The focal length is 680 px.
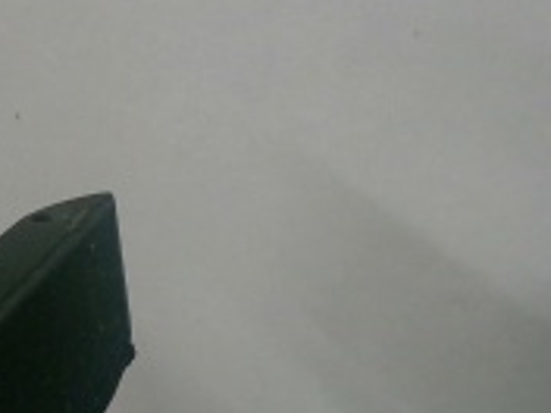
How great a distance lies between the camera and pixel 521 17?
0.155 meters

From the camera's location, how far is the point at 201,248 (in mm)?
156

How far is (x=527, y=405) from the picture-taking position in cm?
11.5

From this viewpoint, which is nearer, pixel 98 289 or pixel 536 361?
pixel 98 289

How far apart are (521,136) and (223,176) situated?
68 mm

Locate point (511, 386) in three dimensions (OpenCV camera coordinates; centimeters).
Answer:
(4.3, 3.2, 11.8)

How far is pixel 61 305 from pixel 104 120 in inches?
4.41

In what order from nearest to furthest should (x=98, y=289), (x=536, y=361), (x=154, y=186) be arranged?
(x=98, y=289)
(x=536, y=361)
(x=154, y=186)

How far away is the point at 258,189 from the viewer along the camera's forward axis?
0.158 meters

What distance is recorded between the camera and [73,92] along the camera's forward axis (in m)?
0.195

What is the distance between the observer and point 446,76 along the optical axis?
0.507 ft

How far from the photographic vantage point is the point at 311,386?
5.16 inches

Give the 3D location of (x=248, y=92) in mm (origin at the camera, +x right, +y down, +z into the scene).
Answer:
(-6, -28, 173)

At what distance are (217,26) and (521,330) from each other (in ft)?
0.374

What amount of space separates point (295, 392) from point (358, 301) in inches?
0.86

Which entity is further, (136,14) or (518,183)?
(136,14)

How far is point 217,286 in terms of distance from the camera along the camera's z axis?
15.0 centimetres

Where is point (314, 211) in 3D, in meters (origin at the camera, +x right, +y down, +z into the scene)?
(0.009, 0.001, 0.150)

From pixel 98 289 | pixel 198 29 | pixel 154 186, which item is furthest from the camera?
pixel 198 29

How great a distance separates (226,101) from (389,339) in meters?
0.076

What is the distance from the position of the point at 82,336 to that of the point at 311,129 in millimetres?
88

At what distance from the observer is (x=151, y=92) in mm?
184

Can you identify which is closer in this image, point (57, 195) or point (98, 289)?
point (98, 289)
